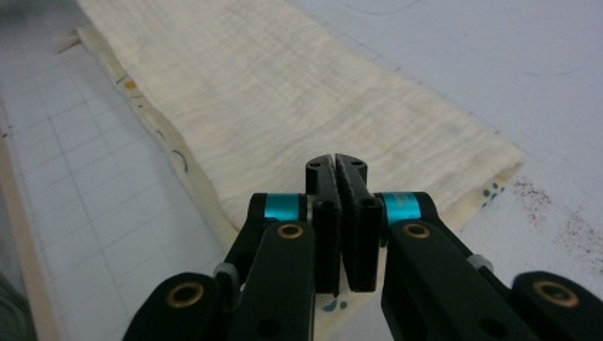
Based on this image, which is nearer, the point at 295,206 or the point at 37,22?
the point at 295,206

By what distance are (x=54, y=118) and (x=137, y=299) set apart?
0.483 feet

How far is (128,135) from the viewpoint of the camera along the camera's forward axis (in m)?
0.194

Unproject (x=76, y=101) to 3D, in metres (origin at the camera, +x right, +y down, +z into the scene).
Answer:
(-0.157, -0.048, 0.214)

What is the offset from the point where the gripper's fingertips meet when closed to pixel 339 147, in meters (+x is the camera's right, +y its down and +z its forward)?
(0.013, -0.020, 0.065)

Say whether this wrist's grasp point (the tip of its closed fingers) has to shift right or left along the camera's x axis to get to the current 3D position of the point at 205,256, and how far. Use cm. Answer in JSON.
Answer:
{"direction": "left", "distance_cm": 5.4}

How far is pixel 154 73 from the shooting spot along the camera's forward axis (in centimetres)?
21.4

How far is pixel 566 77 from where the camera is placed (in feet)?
0.686

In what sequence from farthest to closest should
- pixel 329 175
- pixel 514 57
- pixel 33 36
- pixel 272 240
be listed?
pixel 33 36 > pixel 514 57 > pixel 329 175 > pixel 272 240

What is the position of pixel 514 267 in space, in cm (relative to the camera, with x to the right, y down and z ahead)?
(9.5, 4.4, 13.8)

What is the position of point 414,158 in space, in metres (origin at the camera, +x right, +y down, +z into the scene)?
(0.062, -0.006, 0.170)

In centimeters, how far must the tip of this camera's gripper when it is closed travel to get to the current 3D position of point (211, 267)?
7.0

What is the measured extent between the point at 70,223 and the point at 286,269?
6.09 inches

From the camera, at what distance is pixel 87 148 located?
0.189 metres

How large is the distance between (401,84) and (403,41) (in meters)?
0.058

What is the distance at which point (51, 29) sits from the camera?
272 mm

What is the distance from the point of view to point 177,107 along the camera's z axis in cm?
19.5

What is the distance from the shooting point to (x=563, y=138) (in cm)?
17.9

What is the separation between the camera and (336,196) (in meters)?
0.085

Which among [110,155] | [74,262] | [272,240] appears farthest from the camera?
[110,155]

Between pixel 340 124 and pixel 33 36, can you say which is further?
pixel 33 36

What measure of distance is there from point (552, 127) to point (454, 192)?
89 mm

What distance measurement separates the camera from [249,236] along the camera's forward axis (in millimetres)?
77

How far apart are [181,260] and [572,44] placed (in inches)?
11.98

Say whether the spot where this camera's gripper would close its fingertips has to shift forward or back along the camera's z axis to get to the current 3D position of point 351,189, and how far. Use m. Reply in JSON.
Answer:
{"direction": "back", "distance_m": 0.027}

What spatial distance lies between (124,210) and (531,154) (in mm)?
225

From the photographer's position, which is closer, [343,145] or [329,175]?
[329,175]
